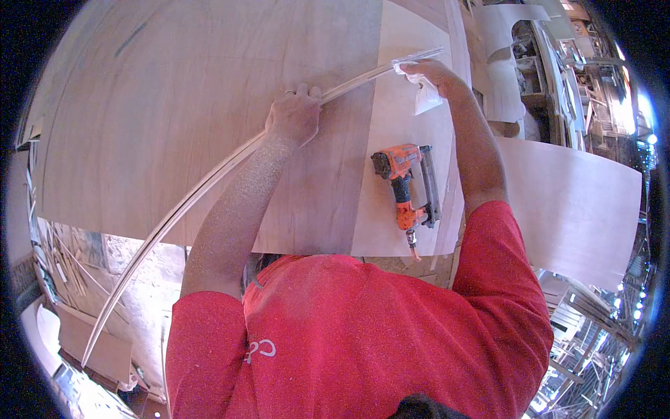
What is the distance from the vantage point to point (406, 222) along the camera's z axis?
19.15 inches

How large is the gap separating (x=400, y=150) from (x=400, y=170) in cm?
4.3

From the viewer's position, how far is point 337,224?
1.574ft

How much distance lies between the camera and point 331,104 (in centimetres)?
41.6

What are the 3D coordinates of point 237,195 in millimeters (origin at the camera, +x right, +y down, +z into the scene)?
(-130, -29, 262)

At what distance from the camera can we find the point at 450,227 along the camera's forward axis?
0.60m

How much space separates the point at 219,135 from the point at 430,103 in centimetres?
46.0

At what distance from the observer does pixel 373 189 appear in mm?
488

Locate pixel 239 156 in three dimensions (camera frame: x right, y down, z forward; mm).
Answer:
(-173, -109, 348)

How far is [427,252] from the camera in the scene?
0.58 m

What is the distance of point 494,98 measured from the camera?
143.9 cm

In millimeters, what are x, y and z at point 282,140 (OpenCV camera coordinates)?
(-83, -121, 317)

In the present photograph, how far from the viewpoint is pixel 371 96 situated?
43.6 centimetres

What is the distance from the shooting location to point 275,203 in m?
0.43
